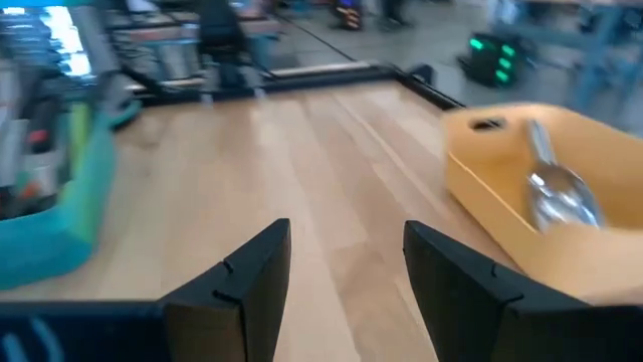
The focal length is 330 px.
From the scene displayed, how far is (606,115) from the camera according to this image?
2565mm

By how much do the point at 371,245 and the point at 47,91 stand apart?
489mm

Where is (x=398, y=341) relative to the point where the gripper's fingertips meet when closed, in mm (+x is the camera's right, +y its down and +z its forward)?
(43, 91, 111)

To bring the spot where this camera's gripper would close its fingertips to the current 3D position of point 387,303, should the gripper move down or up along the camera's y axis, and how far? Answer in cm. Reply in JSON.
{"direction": "down", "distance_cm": 7.5}

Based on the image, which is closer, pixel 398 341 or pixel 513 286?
pixel 513 286

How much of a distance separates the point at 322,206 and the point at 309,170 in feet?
0.259

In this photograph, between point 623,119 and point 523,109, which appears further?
point 623,119

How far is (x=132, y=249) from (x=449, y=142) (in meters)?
0.339

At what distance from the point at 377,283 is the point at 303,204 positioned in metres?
0.128

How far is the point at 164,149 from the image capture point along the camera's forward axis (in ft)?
1.597

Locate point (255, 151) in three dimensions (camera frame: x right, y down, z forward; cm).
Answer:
(-9.2, -4.2, 47.2)

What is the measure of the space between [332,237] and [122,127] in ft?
1.536

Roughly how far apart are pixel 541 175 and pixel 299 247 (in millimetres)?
231

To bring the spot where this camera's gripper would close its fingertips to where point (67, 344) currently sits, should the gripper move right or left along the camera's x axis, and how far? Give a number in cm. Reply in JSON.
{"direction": "left", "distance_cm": 3.7}

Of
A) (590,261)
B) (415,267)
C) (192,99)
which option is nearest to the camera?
(415,267)

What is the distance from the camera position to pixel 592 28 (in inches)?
106.82

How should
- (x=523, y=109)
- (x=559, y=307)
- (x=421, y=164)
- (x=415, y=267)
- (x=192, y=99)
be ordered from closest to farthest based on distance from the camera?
(x=559, y=307) → (x=415, y=267) → (x=523, y=109) → (x=421, y=164) → (x=192, y=99)

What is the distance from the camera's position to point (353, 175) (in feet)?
1.331

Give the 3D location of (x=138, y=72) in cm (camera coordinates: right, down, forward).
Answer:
(-35.5, -21.0, 63.2)

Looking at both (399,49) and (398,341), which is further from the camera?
(399,49)

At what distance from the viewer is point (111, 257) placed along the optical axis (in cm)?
29.8

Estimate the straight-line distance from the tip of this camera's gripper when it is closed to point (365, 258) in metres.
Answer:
0.187

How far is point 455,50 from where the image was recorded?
452.0 cm

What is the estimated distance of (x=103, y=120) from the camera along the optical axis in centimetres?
43.6

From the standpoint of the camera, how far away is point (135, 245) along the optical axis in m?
0.312

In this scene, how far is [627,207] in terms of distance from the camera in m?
0.300

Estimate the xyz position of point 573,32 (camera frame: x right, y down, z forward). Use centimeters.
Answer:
(223.7, -130.0, 283.9)
